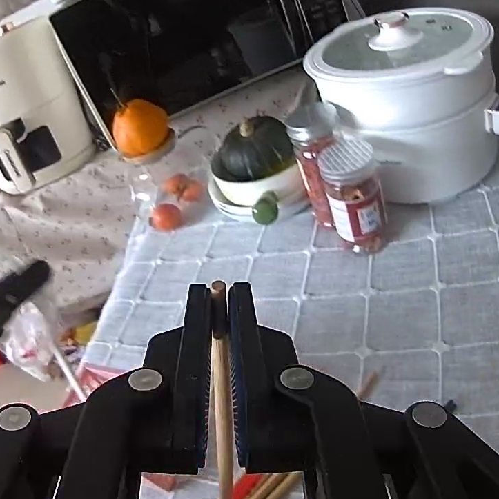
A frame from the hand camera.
| true width of the jar at pixel (347, 167) | 5.5 centimetres |
| the jar at pixel (347, 167) / the grey cloth at pixel (488, 304) distance | 19.4 centimetres |
| range to the grey cloth | 33.0 centimetres |
